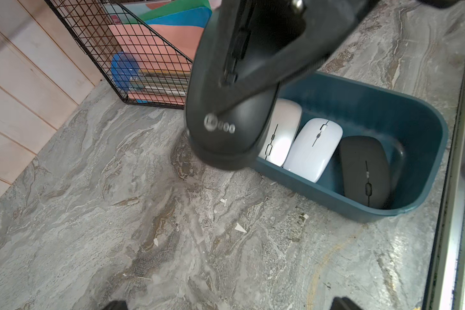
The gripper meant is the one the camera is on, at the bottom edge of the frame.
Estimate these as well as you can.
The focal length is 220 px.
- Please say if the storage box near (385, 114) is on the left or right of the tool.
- right
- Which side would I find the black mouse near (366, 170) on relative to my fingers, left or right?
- right
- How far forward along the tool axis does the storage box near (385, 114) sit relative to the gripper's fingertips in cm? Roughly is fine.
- 25 centimetres
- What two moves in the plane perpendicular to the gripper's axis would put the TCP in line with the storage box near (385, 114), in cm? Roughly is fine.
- right: 22 centimetres, up: 3 centimetres
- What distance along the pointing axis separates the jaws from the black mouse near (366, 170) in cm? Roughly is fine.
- 20 centimetres
